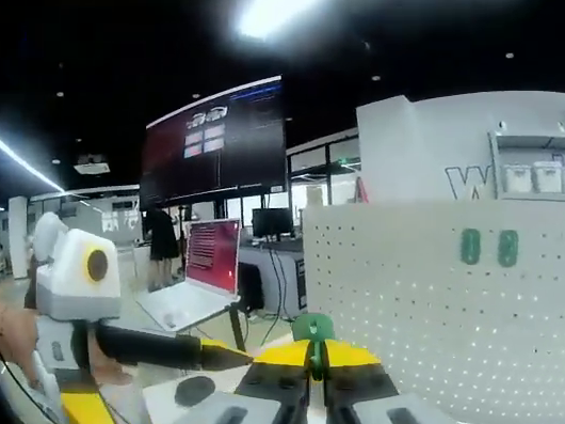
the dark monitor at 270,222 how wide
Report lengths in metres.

About 0.366 m.

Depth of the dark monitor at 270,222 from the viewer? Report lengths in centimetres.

About 303.6 cm.

